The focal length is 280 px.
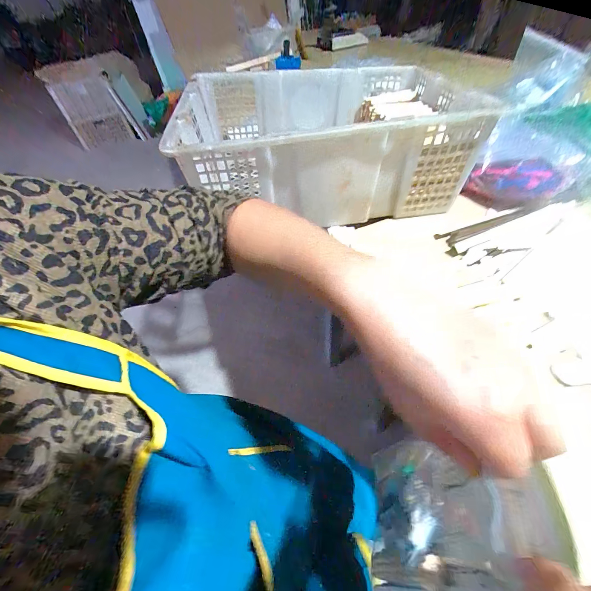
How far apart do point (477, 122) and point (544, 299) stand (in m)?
0.256

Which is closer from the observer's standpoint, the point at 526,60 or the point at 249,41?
the point at 526,60

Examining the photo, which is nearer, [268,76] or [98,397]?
[98,397]

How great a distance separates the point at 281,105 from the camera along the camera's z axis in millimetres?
700

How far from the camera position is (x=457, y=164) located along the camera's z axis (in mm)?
449

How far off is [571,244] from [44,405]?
2.023ft

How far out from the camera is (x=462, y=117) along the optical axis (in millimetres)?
389

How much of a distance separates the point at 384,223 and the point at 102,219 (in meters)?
0.441

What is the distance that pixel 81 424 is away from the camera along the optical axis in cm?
18.9

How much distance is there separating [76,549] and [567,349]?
1.582ft

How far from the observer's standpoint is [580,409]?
0.952 feet

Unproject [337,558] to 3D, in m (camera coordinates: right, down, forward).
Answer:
(0.048, 0.300, 0.325)

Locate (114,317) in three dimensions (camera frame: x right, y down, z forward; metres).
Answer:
(-0.139, 0.017, 0.219)

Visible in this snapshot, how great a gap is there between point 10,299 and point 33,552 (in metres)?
0.134

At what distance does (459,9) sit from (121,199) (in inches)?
64.21

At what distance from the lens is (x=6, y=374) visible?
0.155 m

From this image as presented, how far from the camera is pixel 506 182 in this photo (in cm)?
48.5

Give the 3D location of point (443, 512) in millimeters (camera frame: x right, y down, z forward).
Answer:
(118, 173, 227)

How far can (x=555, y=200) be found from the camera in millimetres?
465

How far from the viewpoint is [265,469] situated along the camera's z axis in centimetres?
37.1

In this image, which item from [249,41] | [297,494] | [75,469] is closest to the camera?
[75,469]

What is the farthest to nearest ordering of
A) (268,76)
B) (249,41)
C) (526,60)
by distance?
(249,41) → (526,60) → (268,76)

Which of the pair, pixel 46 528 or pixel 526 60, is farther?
pixel 526 60
